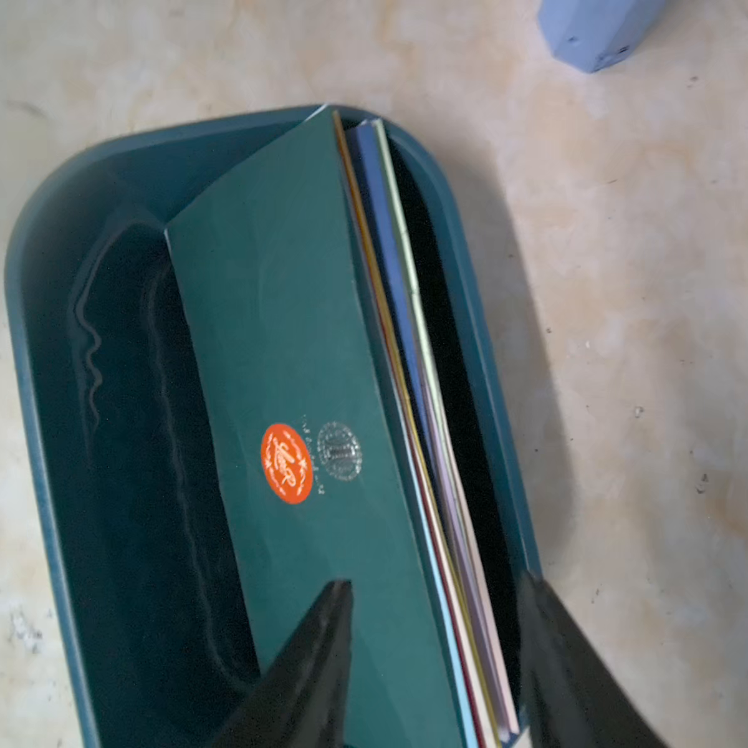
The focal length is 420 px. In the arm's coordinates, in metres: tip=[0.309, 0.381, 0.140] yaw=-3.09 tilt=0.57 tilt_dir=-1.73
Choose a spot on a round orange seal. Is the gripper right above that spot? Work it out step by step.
Round orange seal: pixel (283, 447)
Spot straight below the gripper: (406, 545)
Offset right in the picture ≈ -0.046 m
Offset up in the picture ≈ 0.027 m
Picture right, in the arm's axes = (cos(yaw), sin(yaw)) = (cos(-3.09), sin(-3.09)) = (-0.999, -0.052)
Picture up, in the arm's axes = (-sin(yaw), cos(yaw)) = (0.052, -0.999)
Move = offset right × picture right + offset up × picture up = -0.046 × (-0.999, -0.052) + 0.027 × (0.052, -0.999) = (0.047, -0.025) m
New position = tip + move = (0.309, 0.381) + (0.047, -0.025) = (0.356, 0.356) m
Length of the move = √(0.047² + (-0.025)²) = 0.053 m
Lined up (within 0.02 m)? 0.053 ≥ 0.02, so no
